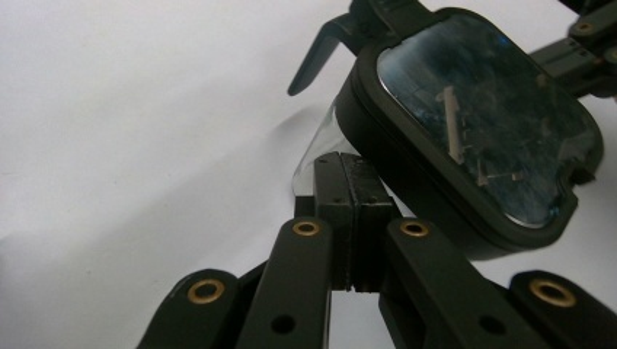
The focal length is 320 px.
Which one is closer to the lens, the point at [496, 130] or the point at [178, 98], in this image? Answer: the point at [496, 130]
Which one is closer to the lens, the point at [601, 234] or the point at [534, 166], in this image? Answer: the point at [534, 166]
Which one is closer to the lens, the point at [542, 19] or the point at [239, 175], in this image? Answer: the point at [239, 175]
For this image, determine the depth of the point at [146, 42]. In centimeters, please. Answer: 17.7 centimetres
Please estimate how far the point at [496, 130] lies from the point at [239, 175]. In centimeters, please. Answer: 11.1 centimetres
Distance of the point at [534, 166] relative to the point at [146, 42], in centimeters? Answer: 19.3 centimetres
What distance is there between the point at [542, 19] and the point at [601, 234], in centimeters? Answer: 23.5 centimetres
